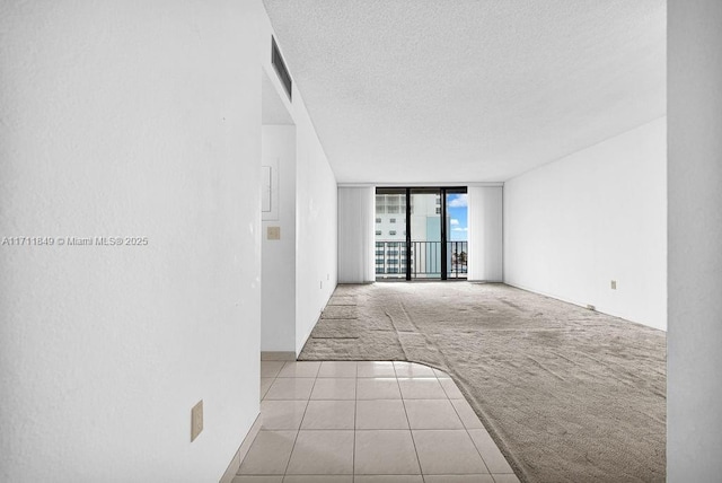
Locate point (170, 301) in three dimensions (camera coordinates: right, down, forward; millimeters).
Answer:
(-589, 187, 1113)

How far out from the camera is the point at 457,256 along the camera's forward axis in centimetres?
1027

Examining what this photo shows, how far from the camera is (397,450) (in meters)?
1.83

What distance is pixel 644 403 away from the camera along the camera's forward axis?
232 centimetres

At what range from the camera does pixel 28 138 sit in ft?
2.25

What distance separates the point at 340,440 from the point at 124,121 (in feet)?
5.85

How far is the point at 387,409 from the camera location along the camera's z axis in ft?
7.51

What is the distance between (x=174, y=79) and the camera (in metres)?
1.13

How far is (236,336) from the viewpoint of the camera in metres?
1.68

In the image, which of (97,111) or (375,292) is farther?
(375,292)

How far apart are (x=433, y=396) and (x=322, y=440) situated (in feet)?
2.90

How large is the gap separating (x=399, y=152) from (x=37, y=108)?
5488 millimetres

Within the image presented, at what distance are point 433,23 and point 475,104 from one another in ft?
5.38

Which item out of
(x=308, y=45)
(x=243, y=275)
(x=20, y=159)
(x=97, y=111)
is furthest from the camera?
(x=308, y=45)

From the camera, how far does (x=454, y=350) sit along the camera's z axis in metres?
3.46

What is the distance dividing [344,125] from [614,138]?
12.5 feet

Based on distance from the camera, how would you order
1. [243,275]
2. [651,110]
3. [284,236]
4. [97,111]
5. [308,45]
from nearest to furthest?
[97,111] → [243,275] → [308,45] → [284,236] → [651,110]

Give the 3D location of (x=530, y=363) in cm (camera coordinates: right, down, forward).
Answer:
(145, 104, 307)

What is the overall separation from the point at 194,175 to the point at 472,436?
1.89m

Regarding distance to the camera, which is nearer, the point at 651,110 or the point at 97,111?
the point at 97,111

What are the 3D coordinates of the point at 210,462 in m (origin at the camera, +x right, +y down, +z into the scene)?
(-0.58, 0.84, 1.38)

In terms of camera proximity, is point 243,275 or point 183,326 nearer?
point 183,326

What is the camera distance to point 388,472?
166 cm
